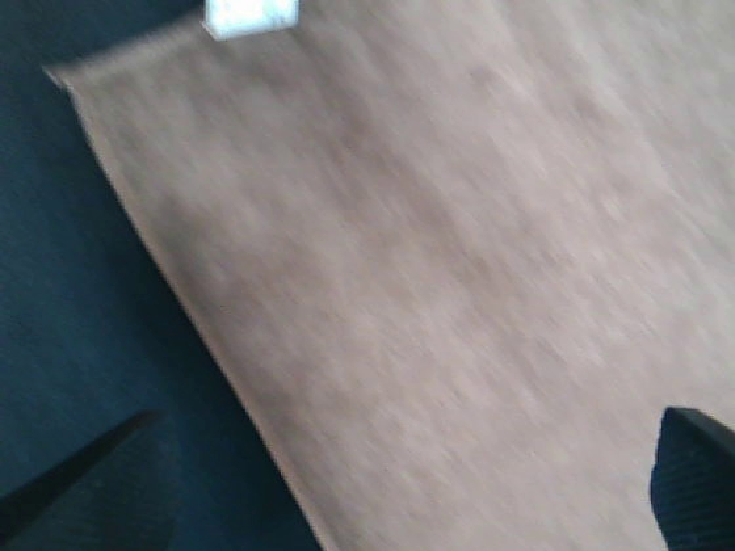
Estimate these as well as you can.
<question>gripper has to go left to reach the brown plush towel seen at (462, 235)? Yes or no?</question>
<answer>no</answer>
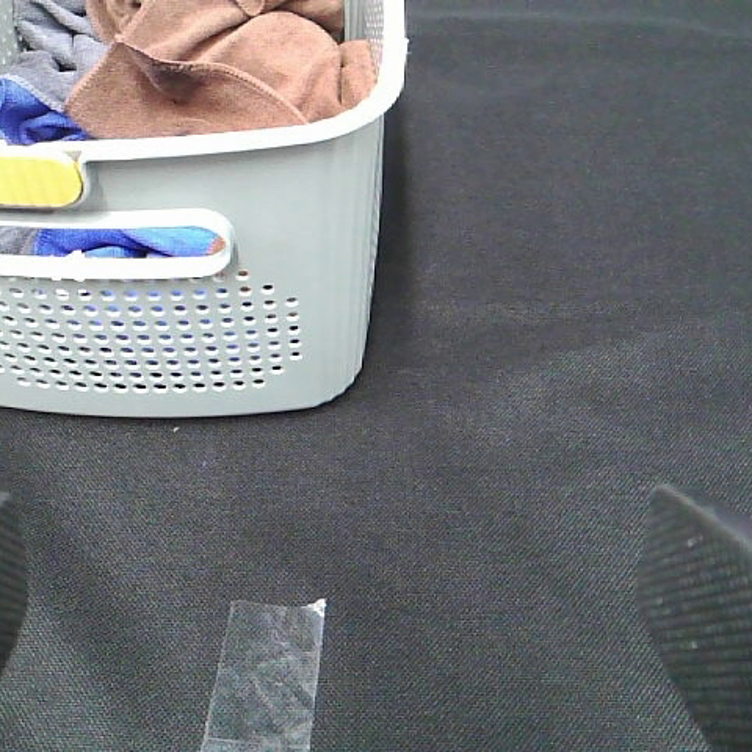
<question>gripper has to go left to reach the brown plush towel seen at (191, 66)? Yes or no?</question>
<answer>yes</answer>
